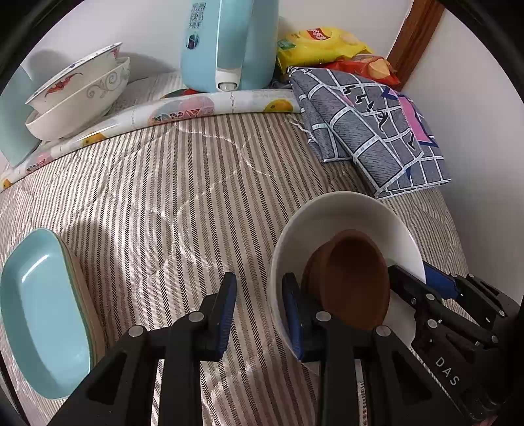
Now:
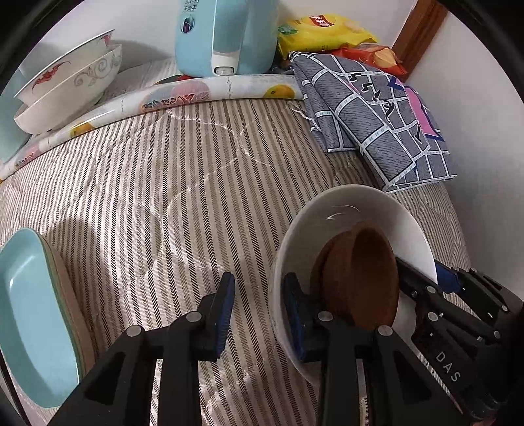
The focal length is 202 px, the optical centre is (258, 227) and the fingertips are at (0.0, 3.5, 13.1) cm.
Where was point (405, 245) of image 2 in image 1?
[396, 249]
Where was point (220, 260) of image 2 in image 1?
[225, 260]
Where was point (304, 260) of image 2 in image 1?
[299, 259]
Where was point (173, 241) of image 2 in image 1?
[182, 243]
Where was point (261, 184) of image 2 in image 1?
[261, 193]
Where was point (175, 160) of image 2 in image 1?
[183, 170]
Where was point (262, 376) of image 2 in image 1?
[262, 367]
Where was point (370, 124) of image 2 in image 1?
[362, 135]
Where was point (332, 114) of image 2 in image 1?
[327, 127]
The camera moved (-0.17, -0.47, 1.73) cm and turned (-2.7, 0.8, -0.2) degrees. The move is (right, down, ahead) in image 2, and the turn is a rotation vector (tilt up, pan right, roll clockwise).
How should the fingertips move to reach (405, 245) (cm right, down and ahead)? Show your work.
Same point in image 1: (396, 249)
Lens distortion: too large to triangulate
Estimated depth ≈ 11.5 cm
Right of the camera ≈ 10.4 cm
Down from the camera ≈ 1.2 cm
Offset = (right, down, depth) - fingertips = (10.4, 1.2, 11.5) - (0.0, 3.5, 13.1) = (10.4, -2.3, -1.6) cm
Would closing now pinch that exact spot? no
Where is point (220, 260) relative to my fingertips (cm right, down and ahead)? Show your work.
Same point in image 1: (225, 260)
Lens distortion: small
Corrected for the turn = (225, 260) rotated by (2.7, -0.8, 0.2) degrees = (222, 250)
Shift in y = 250 - 260 = -10 px
Pixels from centre = 250 - 227 = 23 px
Depth = (focal length · move down - pixels from centre · move ahead) / shift = (202 · (-0.47) - 23 · 1.73) / (-10) = (-94.94 - 39.79) / (-10) = -134.73 / (-10) = 13.5 cm
Right of the camera = (x - centre x) · depth / focal length = (220 - 258) · 13.5 / 202 = -2.5 cm
Down from the camera = (y - centre y) · depth / focal length = (260 - 227) · 13.5 / 202 = 2.2 cm
Offset = (right, down, depth) - fingertips = (-2.5, 2.2, 13.5) - (0.0, 3.5, 13.1) = (-2.5, -1.3, 0.4) cm
Would closing now pinch that exact spot? maybe
